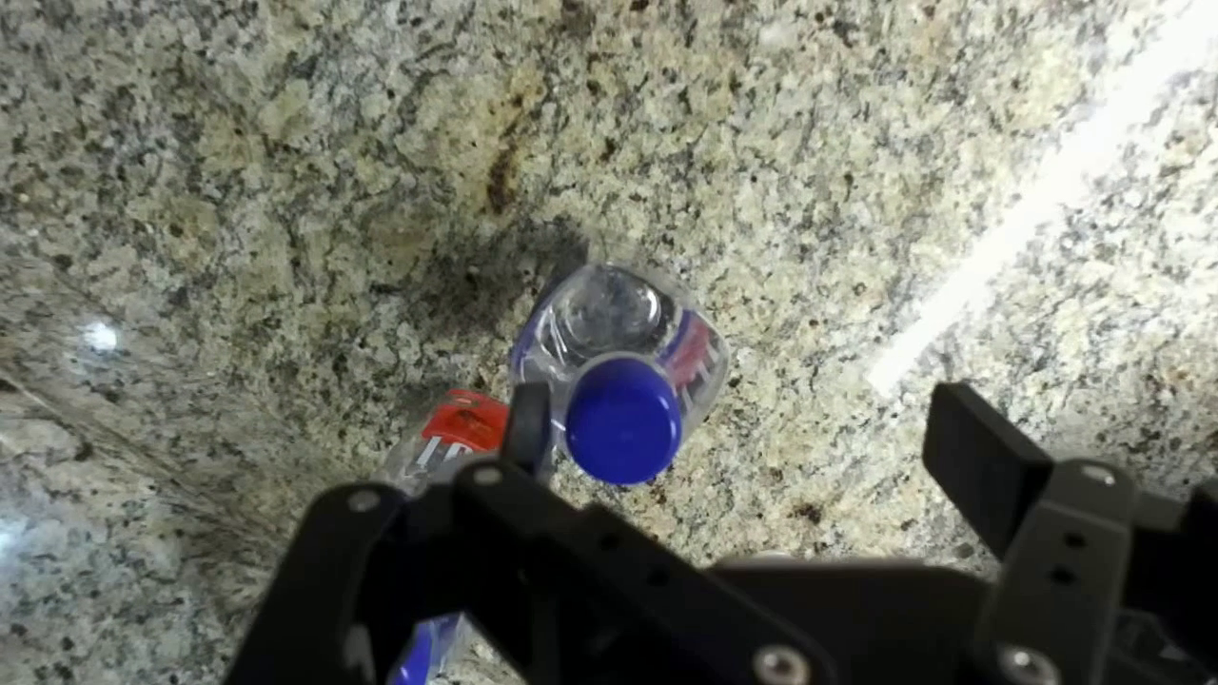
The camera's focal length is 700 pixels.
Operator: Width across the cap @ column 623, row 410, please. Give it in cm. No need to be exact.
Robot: 3 centimeters.
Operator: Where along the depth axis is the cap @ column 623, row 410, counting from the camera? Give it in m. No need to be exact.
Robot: 0.18 meters.
